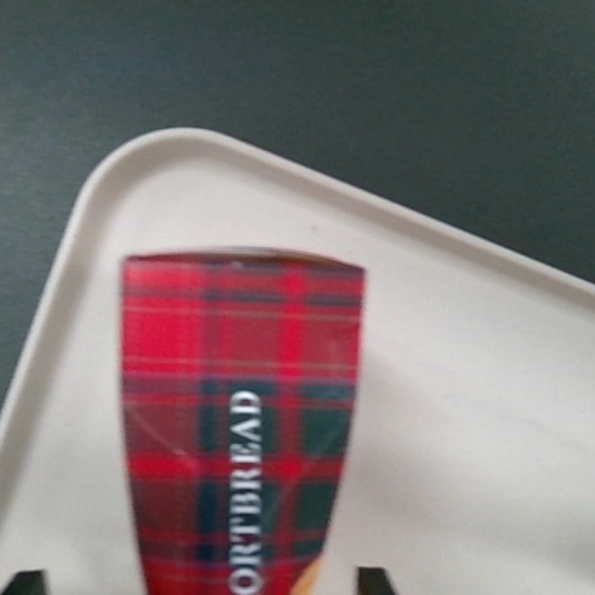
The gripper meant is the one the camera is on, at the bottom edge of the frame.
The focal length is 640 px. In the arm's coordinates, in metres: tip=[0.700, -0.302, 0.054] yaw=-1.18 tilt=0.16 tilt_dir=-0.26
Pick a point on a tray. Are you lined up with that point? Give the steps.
Tray: at (557, 479)
Where the gripper would land: (195, 582)
Offset right in the image ≈ 0.124 m
Offset up in the image ≈ 0.014 m
Image right, in the arm's axes = (cos(yaw), sin(yaw)) = (cos(-1.18), sin(-1.18)) = (0.381, -0.925)
Image up, in the arm's axes = (-sin(yaw), cos(yaw)) = (0.925, 0.381)
Move = offset right × image right + offset up × image up = 0.124 × (0.381, -0.925) + 0.014 × (0.925, 0.381) = (0.060, -0.109) m
Target = tip + move = (0.700, -0.302) + (0.060, -0.109) = (0.760, -0.411) m
Distance to move = √(0.060² + (-0.109)²) = 0.124 m
Lined up (within 0.02 m)? 0.124 ≥ 0.02, so no
